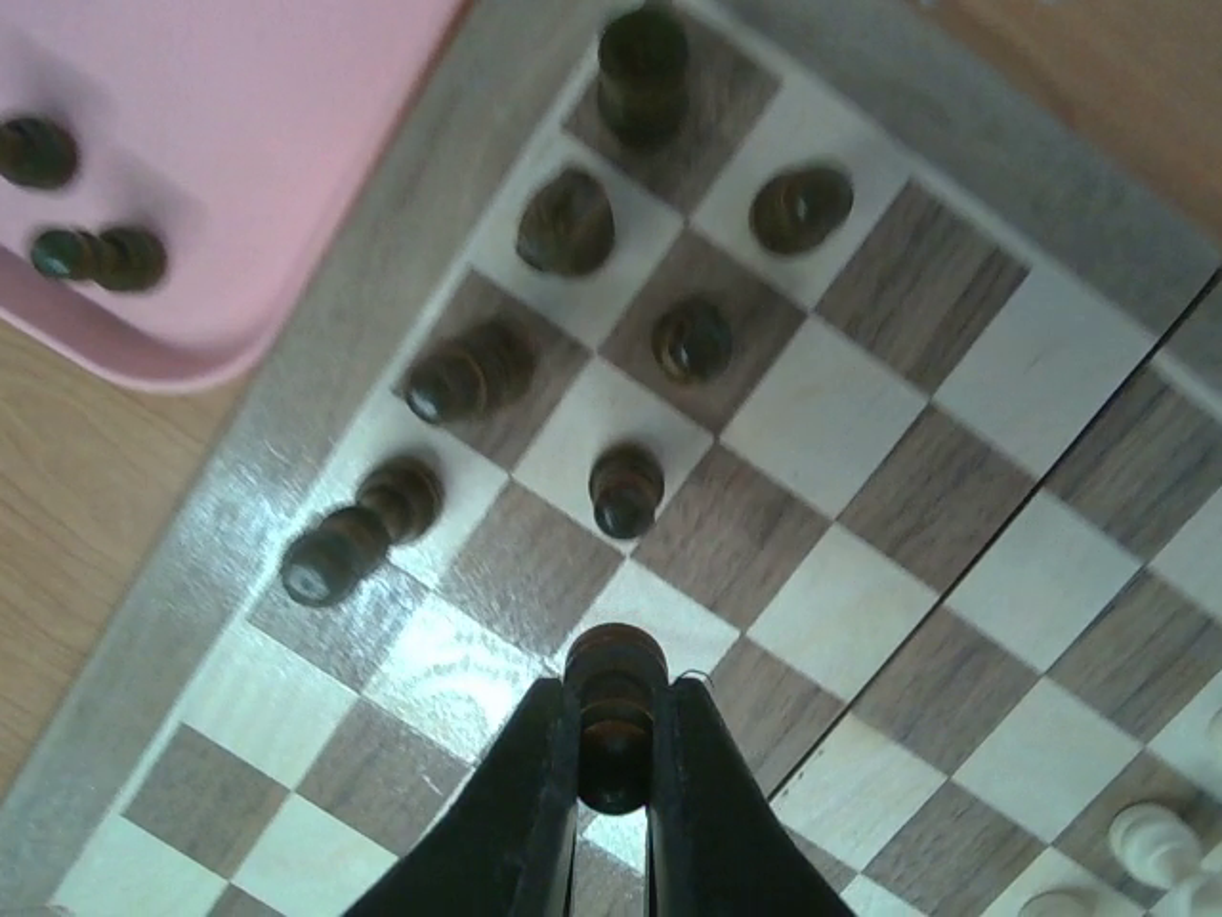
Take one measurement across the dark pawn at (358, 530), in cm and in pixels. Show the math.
Physical size ≈ 1.1 cm
Endpoints: (341, 510), (383, 560)
Size in pixels = √((383 - 341)² + (560 - 510)²) = 65 px
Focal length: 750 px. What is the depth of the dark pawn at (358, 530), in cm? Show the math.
Distance from the camera = focal length · physical size / size in pixels = 750 · 1.1 / 65 = 12.7 cm
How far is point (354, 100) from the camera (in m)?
0.161
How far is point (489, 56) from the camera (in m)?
0.139
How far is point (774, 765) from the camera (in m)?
0.165
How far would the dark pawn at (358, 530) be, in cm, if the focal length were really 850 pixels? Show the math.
Distance from the camera = focal length · physical size / size in pixels = 850 · 1.1 / 65 = 14.4 cm
